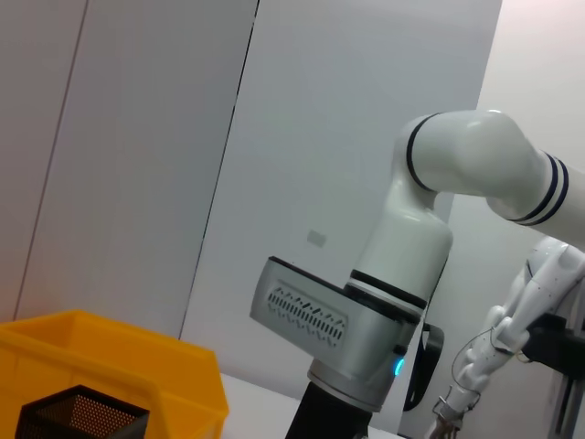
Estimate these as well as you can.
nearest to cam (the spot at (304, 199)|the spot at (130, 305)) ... spot at (130, 305)
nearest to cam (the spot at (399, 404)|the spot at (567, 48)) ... spot at (399, 404)
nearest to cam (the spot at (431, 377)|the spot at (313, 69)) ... spot at (313, 69)
